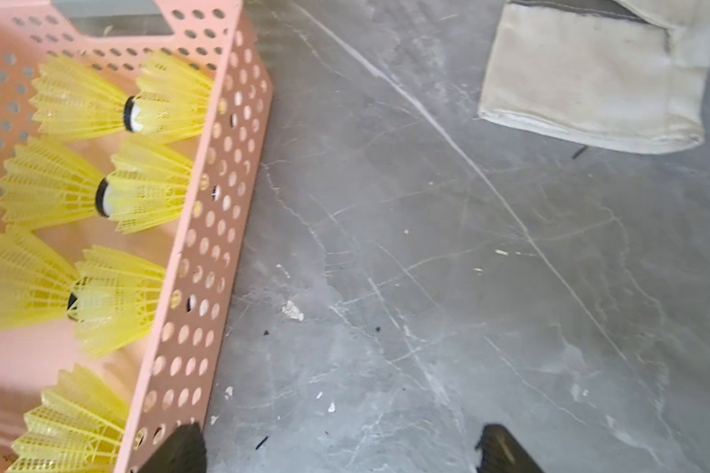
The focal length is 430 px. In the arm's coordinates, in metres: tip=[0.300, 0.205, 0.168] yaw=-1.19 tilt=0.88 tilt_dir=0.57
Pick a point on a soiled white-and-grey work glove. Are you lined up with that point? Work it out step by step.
Soiled white-and-grey work glove: pixel (616, 9)
Spot straight below the gripper: (394, 418)
Offset right in the picture ≈ 0.161 m
Offset up in the picture ≈ 0.240 m
Picture right, in the arm's axes = (cos(yaw), sin(yaw)) = (cos(-1.19), sin(-1.19)) = (0.372, -0.928)
Picture up, in the arm's axes = (-sin(yaw), cos(yaw)) = (0.928, 0.372)
Move = offset right * picture right + offset up * picture up = 0.161 * (0.372, -0.928) + 0.240 * (0.928, 0.372) = (0.283, -0.060) m
Target = tip + move = (0.300, 0.205) + (0.283, -0.060) = (0.583, 0.145) m
Distance to move = sqrt(0.283^2 + (-0.060)^2) = 0.289 m
Lined up (within 0.02 m)? 0.289 >= 0.02, so no
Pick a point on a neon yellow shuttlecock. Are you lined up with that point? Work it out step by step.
Neon yellow shuttlecock: pixel (66, 448)
Spot straight below the gripper: (394, 418)
Offset right in the picture ≈ -0.170 m
Offset up in the picture ≈ -0.015 m
Picture right, in the arm's axes = (cos(yaw), sin(yaw)) = (cos(-1.19), sin(-1.19)) = (0.372, -0.928)
Picture up, in the arm's axes = (-sin(yaw), cos(yaw)) = (0.928, 0.372)
Move = offset right * picture right + offset up * picture up = -0.170 * (0.372, -0.928) + (-0.015) * (0.928, 0.372) = (-0.077, 0.152) m
Target = tip + move = (0.300, 0.205) + (-0.077, 0.152) = (0.223, 0.357) m
Distance to move = sqrt((-0.077)^2 + 0.152^2) = 0.170 m
Lined up (within 0.02 m)? 0.170 >= 0.02, so no
